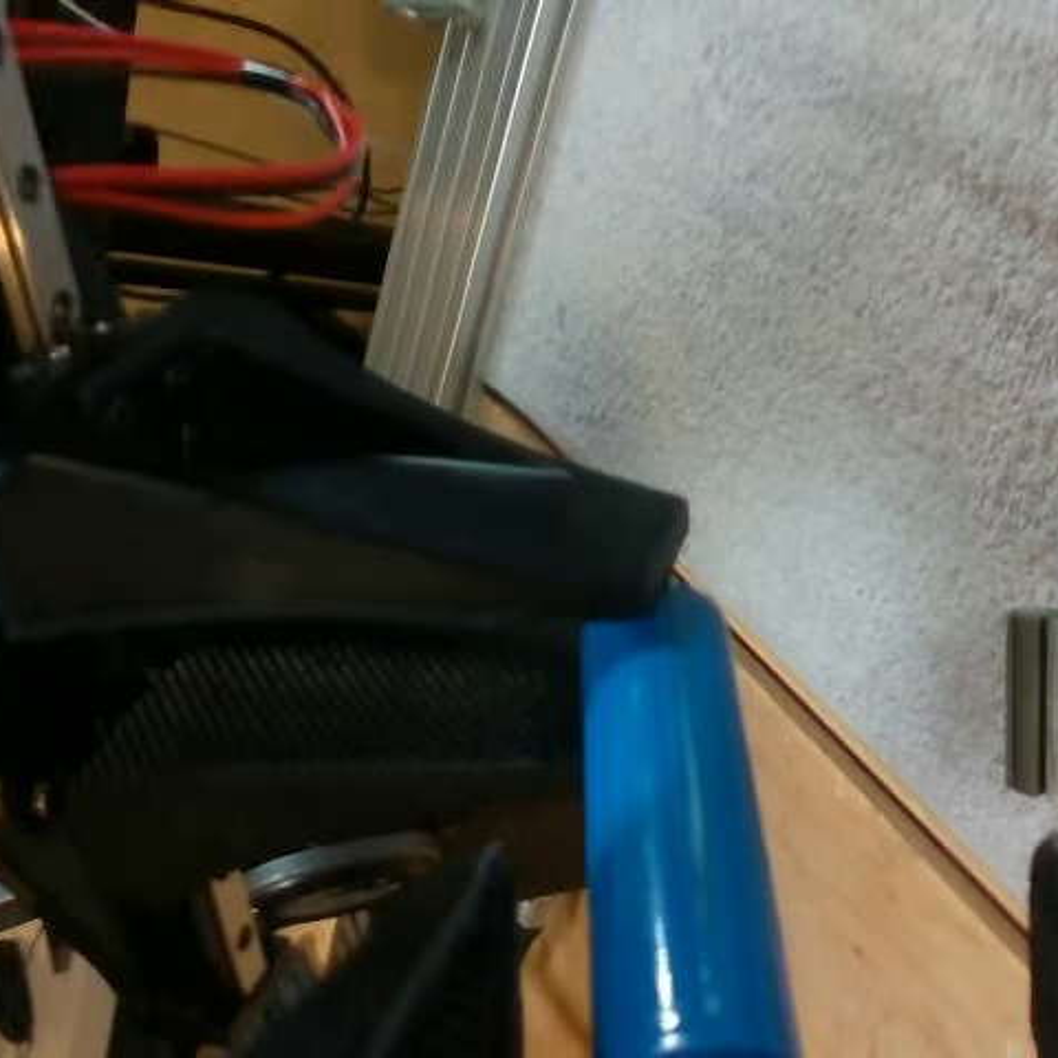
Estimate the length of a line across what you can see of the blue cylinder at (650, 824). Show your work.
Actual span ≈ 1.8 cm
Edge pixels: (584, 828), (758, 819)
Span in pixels = √((758 - 584)² + (828 - 819)²) = 174 px
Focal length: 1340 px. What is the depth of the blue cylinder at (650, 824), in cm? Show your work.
Distance = focal length · actual span / span in pixels = 1340 · 1.8 / 174 = 13.9 cm
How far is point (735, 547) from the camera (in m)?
0.44
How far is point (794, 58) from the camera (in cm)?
41.6
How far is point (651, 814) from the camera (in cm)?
13.2
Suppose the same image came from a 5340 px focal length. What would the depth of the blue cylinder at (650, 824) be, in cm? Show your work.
Distance = focal length · actual span / span in pixels = 5340 · 1.8 / 174 = 55.2 cm
